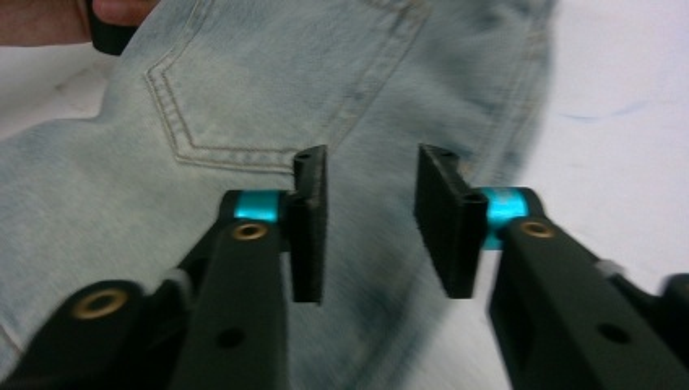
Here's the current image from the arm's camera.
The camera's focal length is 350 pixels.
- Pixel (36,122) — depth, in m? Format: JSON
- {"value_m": 0.218}
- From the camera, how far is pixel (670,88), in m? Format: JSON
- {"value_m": 0.171}
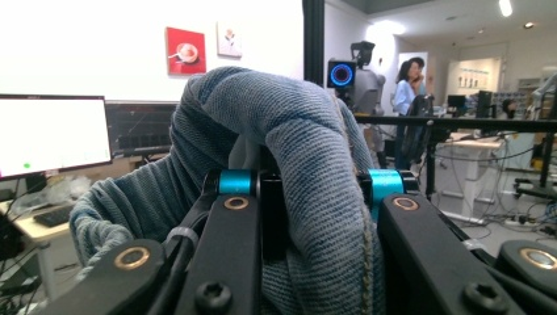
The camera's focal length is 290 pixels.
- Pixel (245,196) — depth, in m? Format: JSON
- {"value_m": 0.081}
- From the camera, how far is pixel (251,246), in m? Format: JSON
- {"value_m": 0.061}
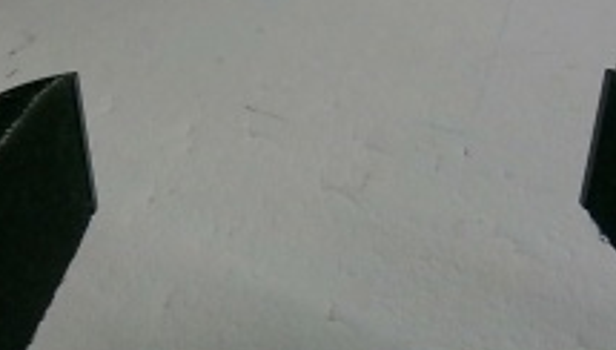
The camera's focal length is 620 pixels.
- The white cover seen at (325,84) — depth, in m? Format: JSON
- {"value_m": 0.200}
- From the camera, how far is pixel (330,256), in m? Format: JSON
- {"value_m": 0.153}
